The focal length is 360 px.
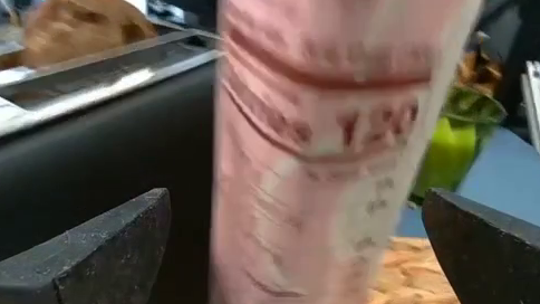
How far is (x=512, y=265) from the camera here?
73mm

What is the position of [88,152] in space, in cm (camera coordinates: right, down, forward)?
(-7.1, 0.0, 13.9)

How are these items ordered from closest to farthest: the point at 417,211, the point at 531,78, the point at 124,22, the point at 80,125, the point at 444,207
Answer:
the point at 444,207
the point at 80,125
the point at 124,22
the point at 417,211
the point at 531,78

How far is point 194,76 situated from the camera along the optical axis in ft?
0.63

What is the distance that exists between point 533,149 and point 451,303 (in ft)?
1.13

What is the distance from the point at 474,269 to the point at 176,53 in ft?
0.64

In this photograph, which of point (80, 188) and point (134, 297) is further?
point (80, 188)

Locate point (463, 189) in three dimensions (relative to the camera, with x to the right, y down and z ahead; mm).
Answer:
(221, 43, 412)

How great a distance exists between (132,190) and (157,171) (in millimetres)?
16

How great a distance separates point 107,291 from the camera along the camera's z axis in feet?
0.24

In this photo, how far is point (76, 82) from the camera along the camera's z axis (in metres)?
0.17

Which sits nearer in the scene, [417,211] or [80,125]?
[80,125]

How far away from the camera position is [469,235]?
0.282ft

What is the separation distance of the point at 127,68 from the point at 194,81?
3.7 cm

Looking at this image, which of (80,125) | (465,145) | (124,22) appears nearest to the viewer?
(80,125)

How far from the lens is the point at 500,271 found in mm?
77

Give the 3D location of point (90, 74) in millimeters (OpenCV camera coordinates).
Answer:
(-89, -39, 178)

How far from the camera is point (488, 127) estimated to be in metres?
0.33

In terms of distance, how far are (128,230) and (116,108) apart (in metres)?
0.09

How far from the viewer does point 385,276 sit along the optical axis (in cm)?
29.2

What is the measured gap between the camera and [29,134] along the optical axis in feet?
0.43

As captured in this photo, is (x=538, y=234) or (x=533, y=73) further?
(x=533, y=73)

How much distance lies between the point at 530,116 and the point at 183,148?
523mm
